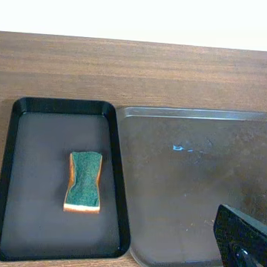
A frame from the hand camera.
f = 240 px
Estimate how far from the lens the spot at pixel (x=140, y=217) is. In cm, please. 39.3 cm
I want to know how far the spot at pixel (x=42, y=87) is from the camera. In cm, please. 49.1 cm
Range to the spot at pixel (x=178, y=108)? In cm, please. 53.6 cm
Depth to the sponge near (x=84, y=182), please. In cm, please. 36.9 cm
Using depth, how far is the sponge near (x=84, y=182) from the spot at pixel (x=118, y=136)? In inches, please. 4.0 in
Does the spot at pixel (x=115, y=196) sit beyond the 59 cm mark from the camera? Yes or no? No
